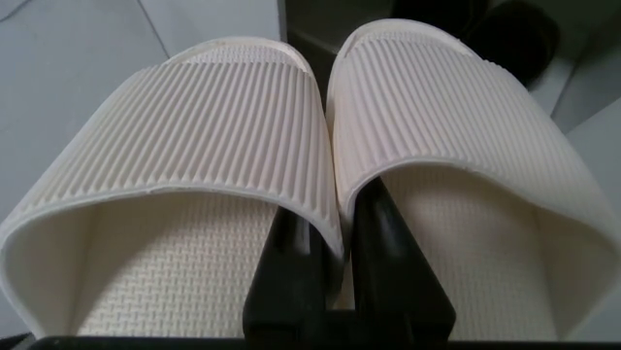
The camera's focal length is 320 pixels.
<question>Please tell me the depth of the spot at pixel 45,54 as seen from the camera.
(A) 368.5 cm
(B) 149.6 cm
(C) 234.8 cm
(D) 95.3 cm</question>
<answer>D</answer>
<question>What's the range from the camera to the spot at pixel 65,37?
(A) 22.9 cm
(B) 11.1 cm
(C) 47.5 cm
(D) 98.6 cm</question>
<answer>D</answer>
<question>So how far away from us is the spot at pixel 38,21 in this picture?
(A) 34.4 cm
(B) 176.5 cm
(C) 102.3 cm
(D) 59.3 cm</question>
<answer>C</answer>
<question>Distance of the spot at pixel 19,53 from the lens?
(A) 45.4 cm
(B) 21.5 cm
(C) 10.2 cm
(D) 95.9 cm</question>
<answer>D</answer>
<question>How far is it from the spot at pixel 38,21 over to the spot at pixel 19,53?
(A) 45.9 cm
(B) 31.1 cm
(C) 14.3 cm
(D) 21.1 cm</question>
<answer>C</answer>
<question>For this image, determine the depth of the spot at pixel 118,67.
(A) 175.3 cm
(B) 91.8 cm</question>
<answer>B</answer>
<question>Give me the depth of the spot at pixel 122,62.
(A) 92.5 cm
(B) 24.3 cm
(C) 12.5 cm
(D) 47.5 cm</question>
<answer>A</answer>
